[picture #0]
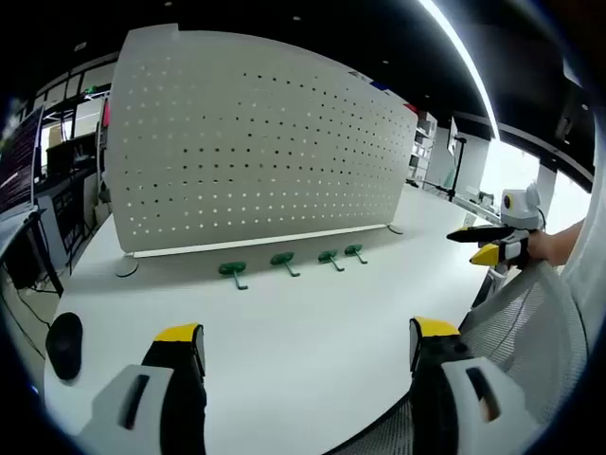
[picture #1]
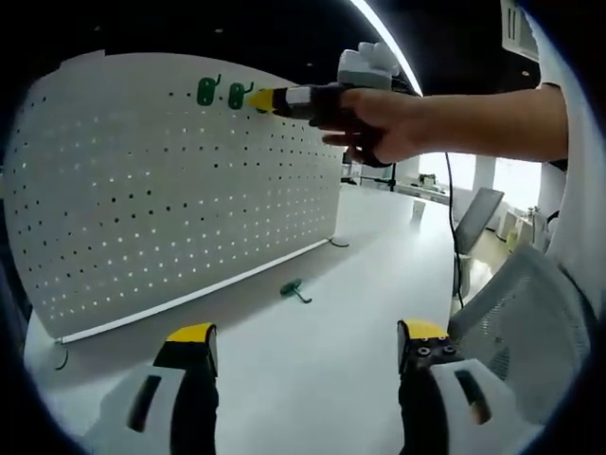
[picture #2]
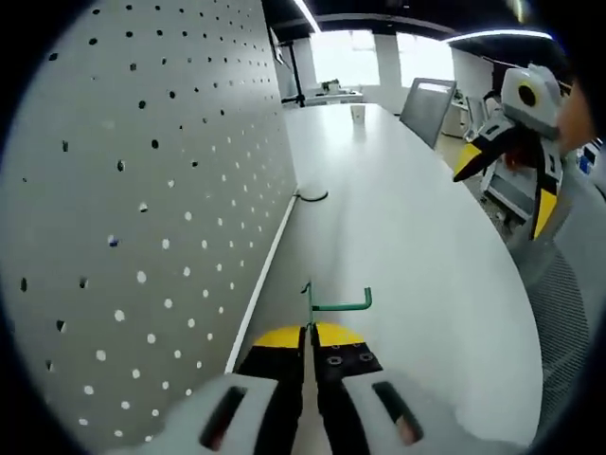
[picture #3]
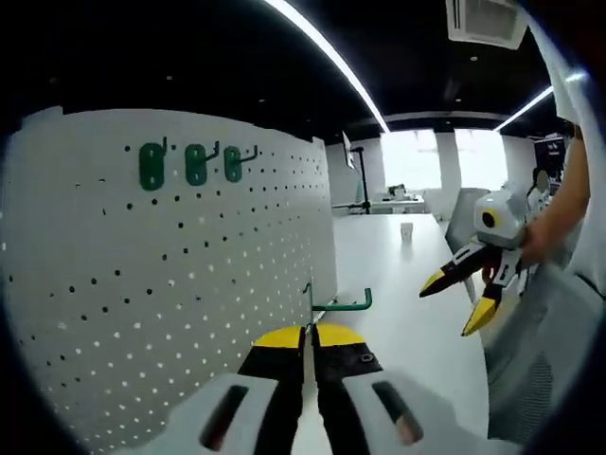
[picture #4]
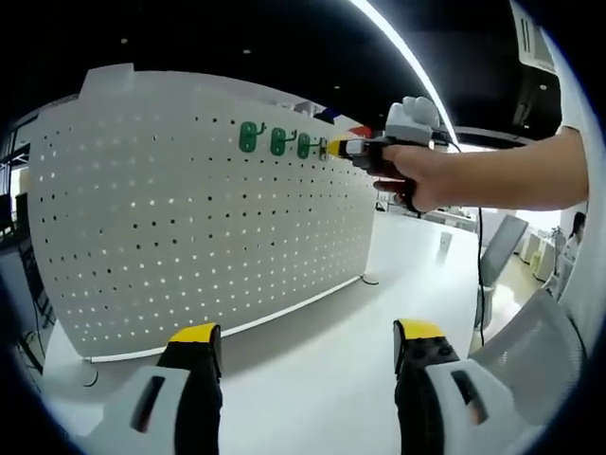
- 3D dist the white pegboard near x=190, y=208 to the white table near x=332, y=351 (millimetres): 303
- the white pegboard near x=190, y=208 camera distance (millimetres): 223
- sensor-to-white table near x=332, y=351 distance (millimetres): 288
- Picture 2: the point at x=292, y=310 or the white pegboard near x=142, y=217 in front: white pegboard near x=142, y=217
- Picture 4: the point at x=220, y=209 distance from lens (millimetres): 252
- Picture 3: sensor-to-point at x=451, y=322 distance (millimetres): 305
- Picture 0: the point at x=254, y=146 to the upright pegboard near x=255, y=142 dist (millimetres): 7
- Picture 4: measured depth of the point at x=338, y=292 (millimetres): 478
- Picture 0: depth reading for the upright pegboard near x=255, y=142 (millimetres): 301
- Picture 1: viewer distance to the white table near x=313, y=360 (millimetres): 207
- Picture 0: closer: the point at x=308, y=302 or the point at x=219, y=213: point at x=308, y=302
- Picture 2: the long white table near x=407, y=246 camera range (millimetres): 232
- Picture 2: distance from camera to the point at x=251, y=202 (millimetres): 201
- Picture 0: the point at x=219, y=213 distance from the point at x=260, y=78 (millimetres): 241
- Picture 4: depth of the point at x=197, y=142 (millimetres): 206
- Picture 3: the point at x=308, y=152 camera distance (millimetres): 371
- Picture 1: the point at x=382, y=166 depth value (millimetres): 234
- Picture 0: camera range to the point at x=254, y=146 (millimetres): 303
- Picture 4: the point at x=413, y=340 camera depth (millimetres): 75
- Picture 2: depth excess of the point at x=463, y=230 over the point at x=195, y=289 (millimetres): 110
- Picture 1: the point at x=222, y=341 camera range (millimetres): 216
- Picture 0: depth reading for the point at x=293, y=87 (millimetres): 281
